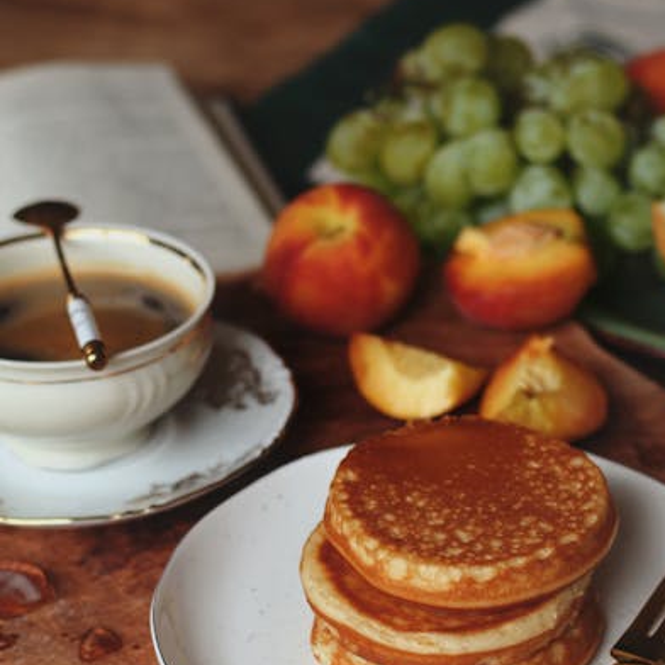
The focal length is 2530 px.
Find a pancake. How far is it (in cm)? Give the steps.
Position in the image: (470, 511)
Edges: (328, 508), (616, 518)
Size in pixels = sqrt((616 - 328)^2 + (518 - 508)^2) = 288 px
Physical size: about 9.5 cm
Depth = focal length * physical size / size in pixels = 2530 * 9.5 / 288 = 83.5 cm
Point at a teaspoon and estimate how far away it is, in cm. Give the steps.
Position in the image: (75, 297)
Edges: (43, 201), (99, 370)
Size in pixels = sqrt((99 - 43)^2 + (370 - 201)^2) = 178 px
Physical size: about 6.6 cm
Depth = focal length * physical size / size in pixels = 2530 * 6.6 / 178 = 93.8 cm
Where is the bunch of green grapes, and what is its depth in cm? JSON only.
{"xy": [543, 145], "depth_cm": 109.3}
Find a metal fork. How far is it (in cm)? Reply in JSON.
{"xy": [623, 655], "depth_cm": 84.3}
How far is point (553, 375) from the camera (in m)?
0.979
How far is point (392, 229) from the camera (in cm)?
106.3
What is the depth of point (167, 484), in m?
0.946
